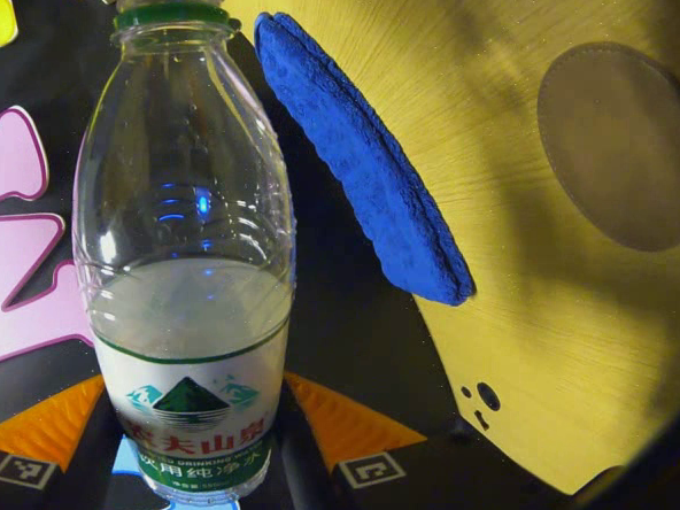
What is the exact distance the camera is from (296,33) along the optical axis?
0.298 meters

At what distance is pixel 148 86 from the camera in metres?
0.069

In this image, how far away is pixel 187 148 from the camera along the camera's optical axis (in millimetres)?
75

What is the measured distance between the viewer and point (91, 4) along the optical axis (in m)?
0.329

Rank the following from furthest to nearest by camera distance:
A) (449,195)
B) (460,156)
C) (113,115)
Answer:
(449,195)
(460,156)
(113,115)

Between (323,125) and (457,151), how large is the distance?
18.2 cm

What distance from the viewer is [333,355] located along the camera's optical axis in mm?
436

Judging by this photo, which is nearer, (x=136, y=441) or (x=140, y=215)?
(x=140, y=215)

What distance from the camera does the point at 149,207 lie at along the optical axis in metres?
0.074

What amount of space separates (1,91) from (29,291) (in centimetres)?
32.5

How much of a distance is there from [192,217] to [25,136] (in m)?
0.427

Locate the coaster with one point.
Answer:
(623, 145)

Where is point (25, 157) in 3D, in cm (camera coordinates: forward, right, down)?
(30.1, -36.3, -12.6)

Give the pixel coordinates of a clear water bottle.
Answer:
(185, 246)

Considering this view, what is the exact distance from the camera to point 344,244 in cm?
44.4

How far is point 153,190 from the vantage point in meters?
0.073

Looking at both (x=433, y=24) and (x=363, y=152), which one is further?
(x=363, y=152)

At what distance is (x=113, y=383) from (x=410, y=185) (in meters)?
0.292

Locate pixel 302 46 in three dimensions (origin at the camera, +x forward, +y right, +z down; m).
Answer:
(0.303, -0.019, -0.223)
